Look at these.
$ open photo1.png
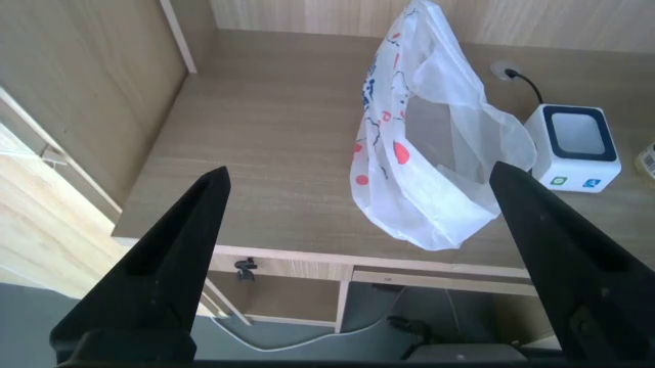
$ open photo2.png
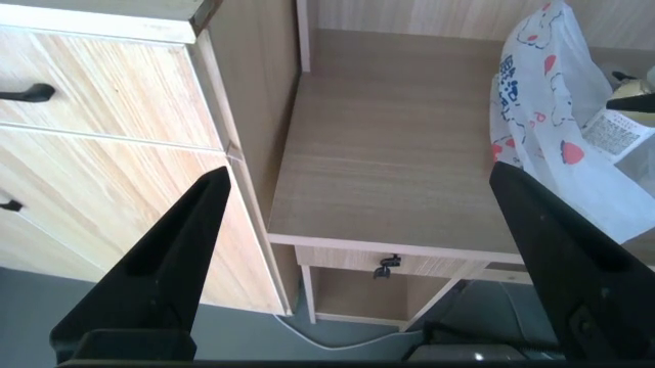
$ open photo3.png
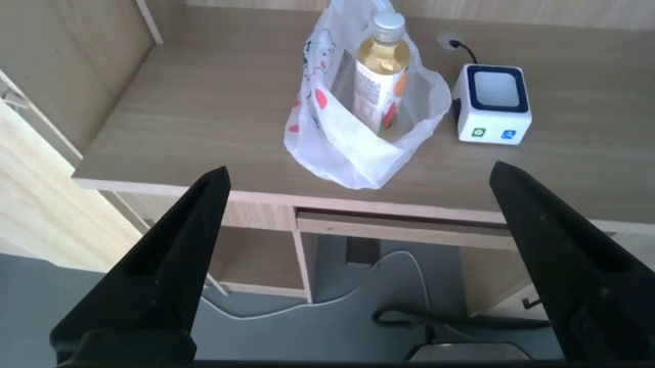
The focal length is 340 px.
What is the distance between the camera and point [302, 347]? around 97 cm
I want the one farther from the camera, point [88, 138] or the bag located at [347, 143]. point [88, 138]
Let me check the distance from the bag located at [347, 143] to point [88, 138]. around 41 cm
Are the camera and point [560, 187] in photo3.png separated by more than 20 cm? yes
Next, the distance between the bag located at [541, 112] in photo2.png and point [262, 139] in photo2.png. around 35 cm
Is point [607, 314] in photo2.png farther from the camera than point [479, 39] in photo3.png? no
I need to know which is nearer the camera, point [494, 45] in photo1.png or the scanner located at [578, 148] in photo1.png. the scanner located at [578, 148] in photo1.png
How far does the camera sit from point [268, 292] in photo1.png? around 94 cm
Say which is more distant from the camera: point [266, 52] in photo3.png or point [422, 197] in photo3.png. point [266, 52] in photo3.png
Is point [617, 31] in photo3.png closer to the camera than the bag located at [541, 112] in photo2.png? no
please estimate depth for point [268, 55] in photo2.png around 42 cm
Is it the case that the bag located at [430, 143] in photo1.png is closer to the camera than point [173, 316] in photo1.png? no
